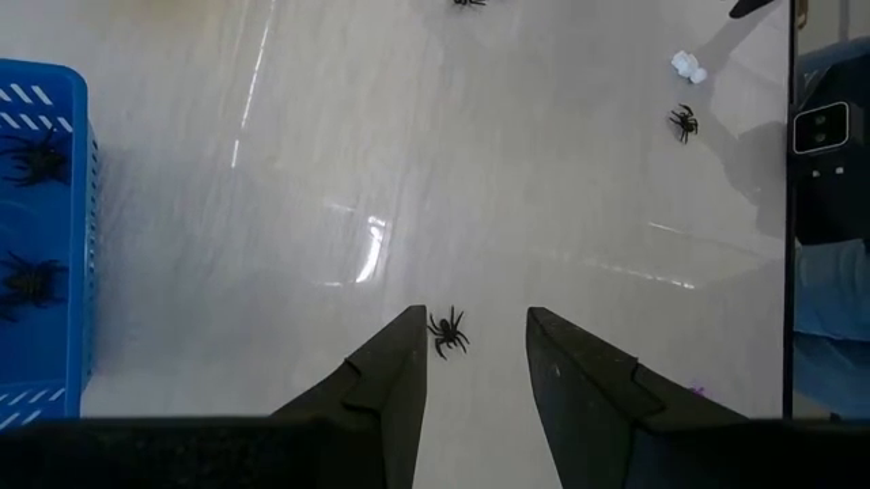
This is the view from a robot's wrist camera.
(1) Does the straight-line distance between the gripper's fingertips and the black spider at (x=41, y=160) exceed 100 mm? Answer yes or no.
Solution: yes
(2) Would the gripper's fingertips be past the blue basket at (x=49, y=208) after a 200 mm push forward? Answer yes or no.
Solution: yes
(3) what sideways direction should the blue basket at (x=49, y=208) move in to be centred in the image horizontally?
Solution: right
